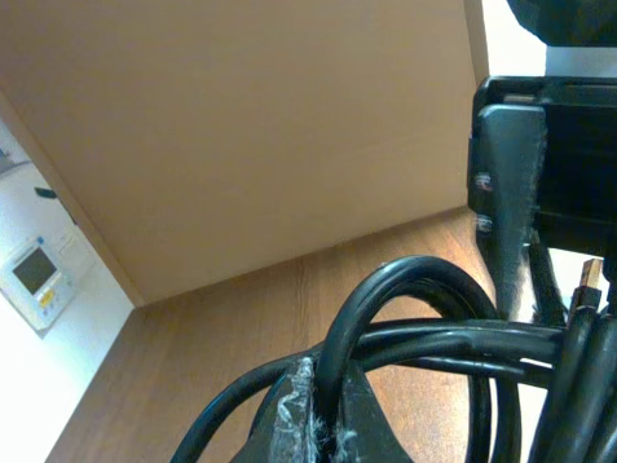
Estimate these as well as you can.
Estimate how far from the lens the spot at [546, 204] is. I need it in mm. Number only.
169
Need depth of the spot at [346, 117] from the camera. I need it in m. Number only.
0.780
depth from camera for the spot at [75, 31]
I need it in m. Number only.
0.730
